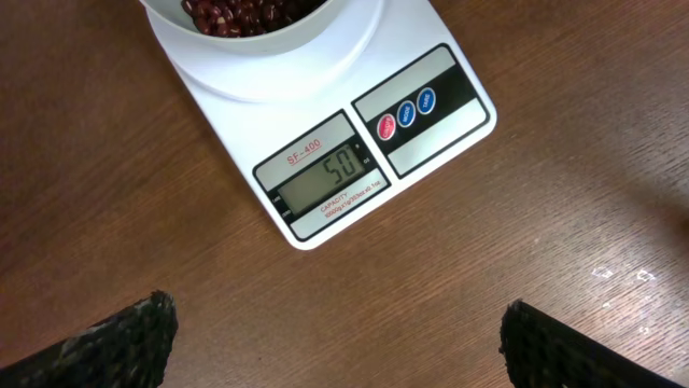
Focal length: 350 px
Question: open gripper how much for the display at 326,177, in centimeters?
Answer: 2.0cm

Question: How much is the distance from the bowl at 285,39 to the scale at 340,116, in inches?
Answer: 2.3in

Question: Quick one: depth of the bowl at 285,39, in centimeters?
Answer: 16.5cm

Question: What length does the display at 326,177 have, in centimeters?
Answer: 5.1cm

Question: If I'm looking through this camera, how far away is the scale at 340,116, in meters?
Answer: 0.211m

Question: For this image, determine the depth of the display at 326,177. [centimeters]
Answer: 21.4cm

